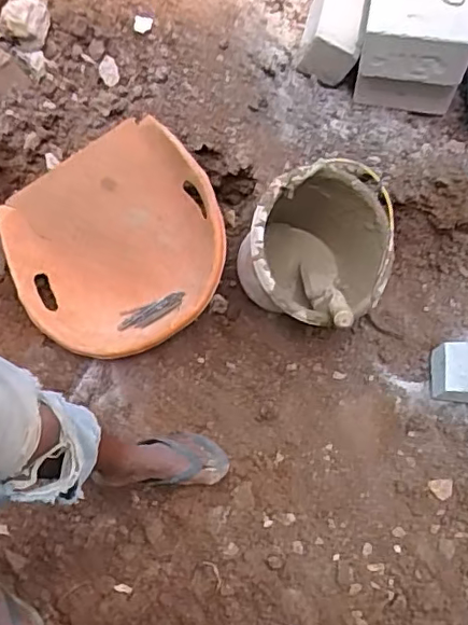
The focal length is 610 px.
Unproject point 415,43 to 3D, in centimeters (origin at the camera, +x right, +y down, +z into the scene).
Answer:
(35.0, -51.4, 123.1)

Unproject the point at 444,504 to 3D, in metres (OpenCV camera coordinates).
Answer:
(0.423, 0.387, 1.201)

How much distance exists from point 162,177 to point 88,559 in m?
0.781

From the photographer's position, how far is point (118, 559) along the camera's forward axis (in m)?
1.166

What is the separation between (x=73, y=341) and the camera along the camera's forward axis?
1254 millimetres

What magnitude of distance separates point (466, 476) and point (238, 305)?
593 millimetres

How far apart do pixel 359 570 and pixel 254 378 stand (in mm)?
439

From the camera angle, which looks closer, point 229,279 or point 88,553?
point 88,553

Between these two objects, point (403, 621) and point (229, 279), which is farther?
point (229, 279)

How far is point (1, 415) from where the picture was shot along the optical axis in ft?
2.050

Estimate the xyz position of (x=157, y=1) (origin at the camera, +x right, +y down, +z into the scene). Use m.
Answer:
(-0.157, -0.627, 1.294)

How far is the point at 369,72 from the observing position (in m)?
1.314

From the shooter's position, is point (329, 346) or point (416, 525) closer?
point (416, 525)

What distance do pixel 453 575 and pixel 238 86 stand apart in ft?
3.499

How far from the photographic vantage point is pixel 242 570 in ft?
3.784

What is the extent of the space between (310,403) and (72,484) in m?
0.628

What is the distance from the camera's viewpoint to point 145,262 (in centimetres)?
131.5

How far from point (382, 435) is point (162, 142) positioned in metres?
0.747

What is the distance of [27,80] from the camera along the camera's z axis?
125.3 cm

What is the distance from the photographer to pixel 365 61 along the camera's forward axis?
1288mm

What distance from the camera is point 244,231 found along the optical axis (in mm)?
1380
